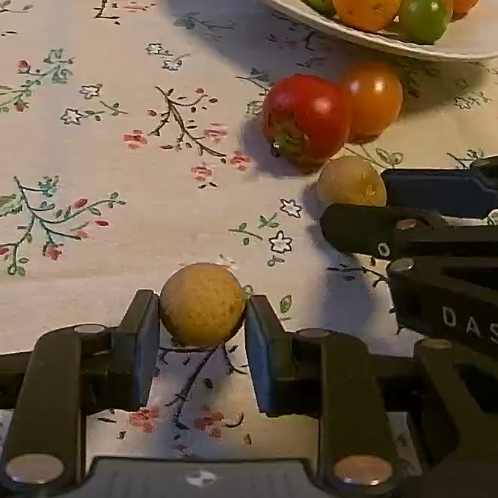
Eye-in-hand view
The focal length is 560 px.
Width across the red tomato @ (306, 111), please. (Unit: inches)
1.5 in
Depth estimate for the red tomato @ (306, 111), please. (Unit: inches)
8.6 in
